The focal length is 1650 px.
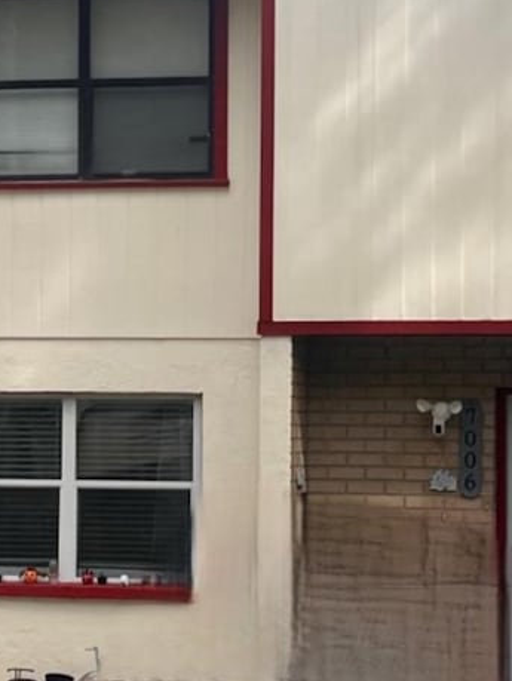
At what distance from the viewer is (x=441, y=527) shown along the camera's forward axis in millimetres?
11491

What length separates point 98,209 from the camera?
38.1ft

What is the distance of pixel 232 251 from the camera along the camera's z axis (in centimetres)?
1147

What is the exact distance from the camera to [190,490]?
1156 centimetres

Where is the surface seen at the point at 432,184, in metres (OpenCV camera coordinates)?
(1.14, -1.01, 10.75)

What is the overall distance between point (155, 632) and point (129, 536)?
70 cm

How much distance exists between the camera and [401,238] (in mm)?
10810

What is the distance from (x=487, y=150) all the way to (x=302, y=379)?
2091 mm

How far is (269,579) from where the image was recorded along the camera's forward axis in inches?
435

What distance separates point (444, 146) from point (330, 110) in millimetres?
800

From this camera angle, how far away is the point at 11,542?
464 inches

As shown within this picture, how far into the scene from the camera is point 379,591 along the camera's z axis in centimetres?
1123

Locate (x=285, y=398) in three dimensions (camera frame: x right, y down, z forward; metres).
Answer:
(0.20, 0.39, 11.06)

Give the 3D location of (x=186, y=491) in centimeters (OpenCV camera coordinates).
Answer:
(-49, 106, 1157)

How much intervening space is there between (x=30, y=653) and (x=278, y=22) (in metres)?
4.67

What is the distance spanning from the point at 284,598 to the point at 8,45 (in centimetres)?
442

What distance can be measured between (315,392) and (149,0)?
3.02 metres

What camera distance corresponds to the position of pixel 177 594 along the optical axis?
448 inches
